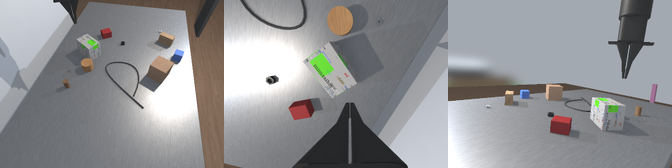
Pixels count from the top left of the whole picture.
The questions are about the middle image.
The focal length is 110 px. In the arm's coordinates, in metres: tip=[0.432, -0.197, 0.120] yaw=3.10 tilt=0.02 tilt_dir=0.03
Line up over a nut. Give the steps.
Nut: pixel (377, 21)
Where the gripper would land: (350, 84)
Error right in the image ~ 0.057 m
Error up in the image ~ 0.118 m
Image right, in the arm's axes = (cos(yaw), sin(yaw)) = (cos(3.10), sin(3.10)) = (-0.999, 0.042)
Image up, in the arm's axes = (-sin(yaw), cos(yaw)) = (-0.042, -0.999)
Move = error right * image right + error up * image up = 0.057 * (-0.999, 0.042) + 0.118 * (-0.042, -0.999) = (-0.062, -0.115) m
New position = tip + move = (0.432, -0.197) + (-0.062, -0.115) = (0.370, -0.312) m
Distance to move = sqrt((-0.062)**2 + (-0.115)**2) = 0.131 m
Lined up to begin with (within 0.02 m)? 0.131 >= 0.02, so no
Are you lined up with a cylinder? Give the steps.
Cylinder: pixel (340, 20)
Where the gripper would land: (350, 84)
Error right in the image ~ -0.020 m
Error up in the image ~ 0.115 m
Image right, in the arm's axes = (cos(yaw), sin(yaw)) = (cos(3.10), sin(3.10)) = (-0.999, 0.042)
Image up, in the arm's axes = (-sin(yaw), cos(yaw)) = (-0.042, -0.999)
Move = error right * image right + error up * image up = -0.020 * (-0.999, 0.042) + 0.115 * (-0.042, -0.999) = (0.015, -0.116) m
New position = tip + move = (0.432, -0.197) + (0.015, -0.116) = (0.447, -0.313) m
Distance to move = sqrt(0.015**2 + (-0.116)**2) = 0.117 m
Lined up (within 0.02 m)? 0.117 >= 0.02, so no
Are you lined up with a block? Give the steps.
Block: pixel (301, 109)
Where the gripper would land: (350, 84)
Error right in the image ~ -0.125 m
Error up in the image ~ -0.087 m
Image right, in the arm's axes = (cos(yaw), sin(yaw)) = (cos(3.10), sin(3.10)) = (-0.999, 0.042)
Image up, in the arm's axes = (-sin(yaw), cos(yaw)) = (-0.042, -0.999)
Move = error right * image right + error up * image up = -0.125 * (-0.999, 0.042) + (-0.087) * (-0.042, -0.999) = (0.129, 0.082) m
New position = tip + move = (0.432, -0.197) + (0.129, 0.082) = (0.561, -0.115) m
Distance to move = sqrt(0.129**2 + 0.082**2) = 0.153 m
Lined up (within 0.02 m)? 0.153 >= 0.02, so no
